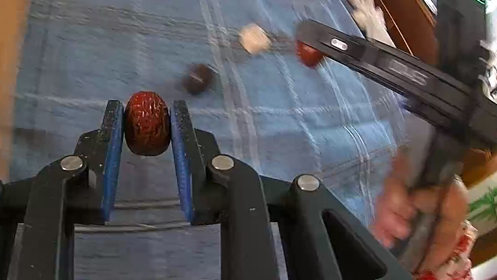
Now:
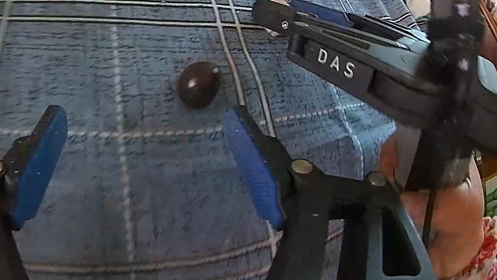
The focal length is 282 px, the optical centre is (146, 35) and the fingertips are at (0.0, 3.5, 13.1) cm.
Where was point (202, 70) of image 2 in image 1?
[201, 70]
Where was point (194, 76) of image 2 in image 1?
[194, 74]
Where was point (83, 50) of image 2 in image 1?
[115, 47]
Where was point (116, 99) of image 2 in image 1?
[140, 83]
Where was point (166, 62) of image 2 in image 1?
[175, 62]
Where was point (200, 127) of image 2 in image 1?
[198, 108]
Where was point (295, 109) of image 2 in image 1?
[265, 105]
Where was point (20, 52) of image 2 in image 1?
[67, 44]
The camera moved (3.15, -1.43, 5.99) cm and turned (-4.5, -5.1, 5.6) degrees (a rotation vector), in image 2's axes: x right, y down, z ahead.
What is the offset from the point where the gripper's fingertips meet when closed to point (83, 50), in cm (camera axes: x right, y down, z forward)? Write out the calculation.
Same point in image 1: (115, 47)
Lens distortion: small
Without the rotation = (115, 47) rotated by (4.5, 5.1, -5.6) degrees = (140, 27)
Parallax in x = 140 - 83 = 57 px
Pixels from centre = 140 - 146 = -6 px
Depth = (focal length · move right - pixels from centre · move ahead) / parallax = (282 · 3.15 - (-6) · 5.99) / 57 = (888.3 - (-35.94)) / 57 = 924.24 / 57 = 16.2 cm
Right of the camera = (x - centre x) · depth / focal length = (83 - 146) · 16.2 / 282 = -3.6 cm
Down from the camera = (y - centre y) · depth / focal length = (50 - 35) · 16.2 / 282 = 0.9 cm
From the fingertips = (right, down, depth) - fingertips = (-3.6, 0.9, 16.2) - (0.0, 3.5, 13.1) = (-3.6, -2.6, 3.1) cm
Between the fingers? no
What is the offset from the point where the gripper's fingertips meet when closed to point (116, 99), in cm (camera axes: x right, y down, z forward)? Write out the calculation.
Same point in image 1: (140, 83)
Lens distortion: small
Without the rotation = (140, 83) rotated by (4.5, 5.1, -5.6) degrees = (169, 60)
Parallax in x = 169 - 116 = 53 px
Pixels from centre = 169 - 146 = 23 px
Depth = (focal length · move right - pixels from centre · move ahead) / parallax = (282 · 3.15 - 23 · 5.99) / 53 = (888.3 - 137.77) / 53 = 750.53 / 53 = 14.2 cm
Right of the camera = (x - centre x) · depth / focal length = (116 - 146) · 14.2 / 282 = -1.5 cm
Down from the camera = (y - centre y) · depth / focal length = (99 - 35) · 14.2 / 282 = 3.2 cm
From the fingertips = (right, down, depth) - fingertips = (-1.5, 3.2, 14.2) - (0.0, 3.5, 13.1) = (-1.5, -0.3, 1.1) cm
Between the fingers? maybe
